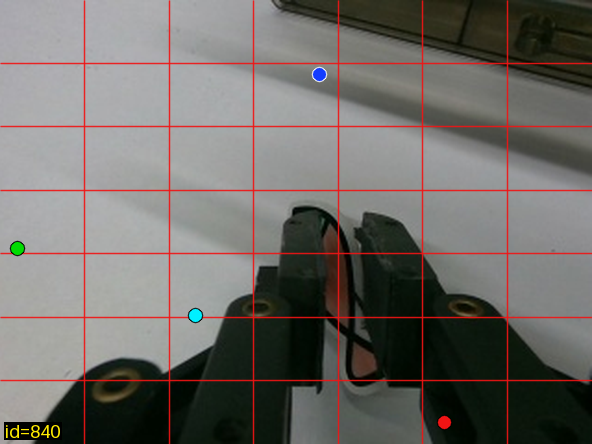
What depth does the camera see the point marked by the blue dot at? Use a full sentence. Along the camera's viewing axis, the point marked by the blue dot is 6.2 inches out.
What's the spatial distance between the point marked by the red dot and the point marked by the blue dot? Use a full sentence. The distance from the point marked by the red dot to the point marked by the blue dot is 5.2 inches.
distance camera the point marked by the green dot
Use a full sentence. From the lens, the point marked by the green dot is about 5.3 inches away.
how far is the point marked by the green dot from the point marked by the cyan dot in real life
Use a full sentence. Taking depth into account, the point marked by the cyan dot and the point marked by the green dot are 2.7 inches apart.
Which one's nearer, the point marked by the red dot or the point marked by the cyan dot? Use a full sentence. Between the point marked by the red dot and the point marked by the cyan dot, the one that comes first in depth is the point marked by the red dot.
